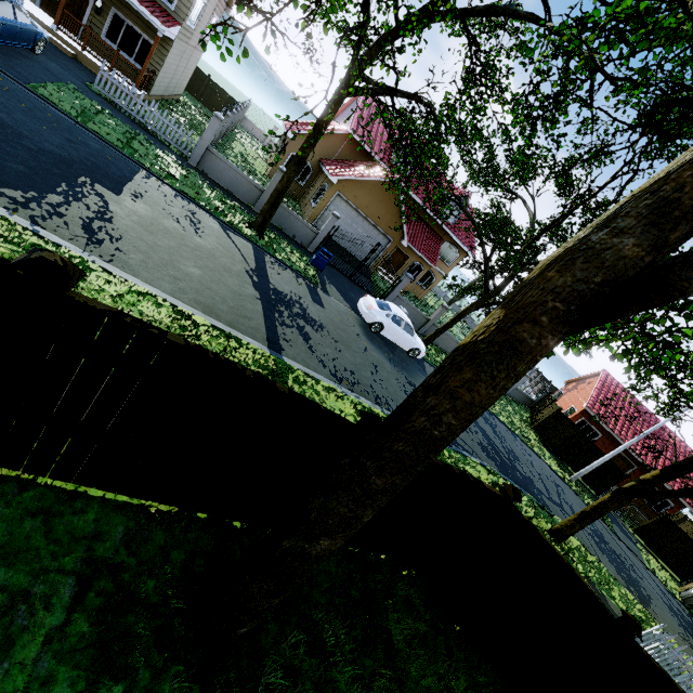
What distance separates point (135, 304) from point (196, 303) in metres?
1.64

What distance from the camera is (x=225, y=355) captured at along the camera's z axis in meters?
7.64

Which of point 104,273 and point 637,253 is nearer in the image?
point 637,253

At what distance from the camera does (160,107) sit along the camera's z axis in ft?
62.5

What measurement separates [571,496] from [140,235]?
2448cm

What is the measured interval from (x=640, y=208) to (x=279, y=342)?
871cm

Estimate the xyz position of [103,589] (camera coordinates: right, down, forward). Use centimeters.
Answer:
(-240, 240, 343)

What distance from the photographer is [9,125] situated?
848 centimetres

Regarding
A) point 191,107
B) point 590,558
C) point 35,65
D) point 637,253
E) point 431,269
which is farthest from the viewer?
point 431,269

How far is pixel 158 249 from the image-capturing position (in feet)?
29.7

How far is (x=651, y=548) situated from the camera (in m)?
23.6

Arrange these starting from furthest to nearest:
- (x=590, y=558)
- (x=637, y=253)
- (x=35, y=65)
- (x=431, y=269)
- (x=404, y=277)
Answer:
(x=431, y=269)
(x=404, y=277)
(x=590, y=558)
(x=35, y=65)
(x=637, y=253)

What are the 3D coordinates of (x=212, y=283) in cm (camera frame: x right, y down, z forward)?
(-375, -178, 971)

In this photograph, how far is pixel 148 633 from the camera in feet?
11.4

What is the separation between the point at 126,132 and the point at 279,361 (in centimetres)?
1155

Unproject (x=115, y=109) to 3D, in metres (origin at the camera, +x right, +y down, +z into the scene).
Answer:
(-9.39, -9.61, 14.08)

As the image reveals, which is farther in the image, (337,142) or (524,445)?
(337,142)

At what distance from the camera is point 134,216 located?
371 inches

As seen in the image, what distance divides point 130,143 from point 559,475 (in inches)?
1099

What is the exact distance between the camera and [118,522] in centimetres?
400

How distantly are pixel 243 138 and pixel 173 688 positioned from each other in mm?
36052

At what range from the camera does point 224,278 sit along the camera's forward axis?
1037cm

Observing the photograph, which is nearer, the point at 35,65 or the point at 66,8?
the point at 35,65
